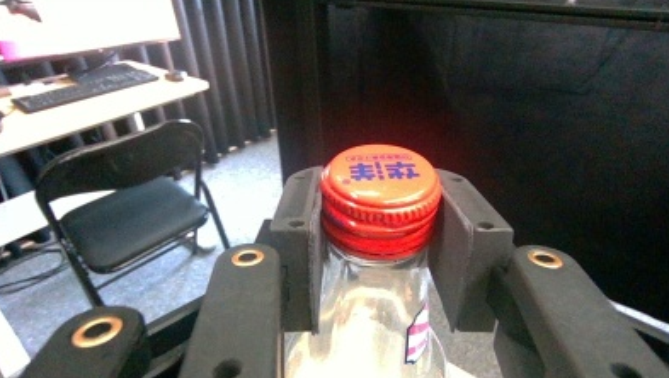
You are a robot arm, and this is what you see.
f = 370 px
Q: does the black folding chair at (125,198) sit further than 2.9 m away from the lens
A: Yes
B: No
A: B
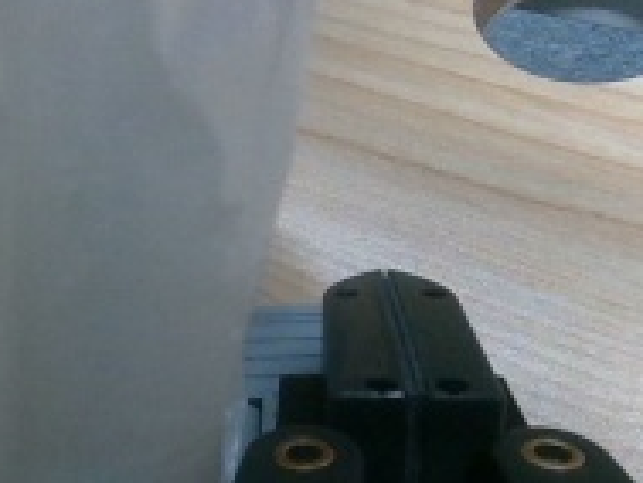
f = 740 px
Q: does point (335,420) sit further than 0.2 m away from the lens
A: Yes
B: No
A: B
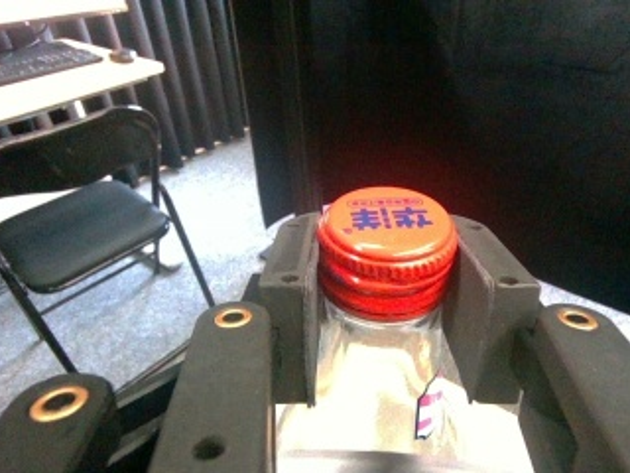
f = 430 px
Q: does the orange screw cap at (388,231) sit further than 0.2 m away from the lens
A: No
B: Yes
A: A
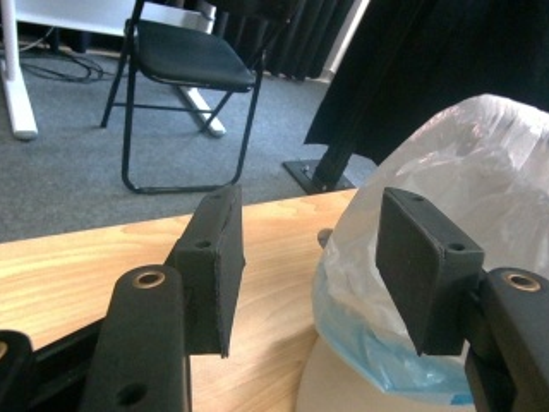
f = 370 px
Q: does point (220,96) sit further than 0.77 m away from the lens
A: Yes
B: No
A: A
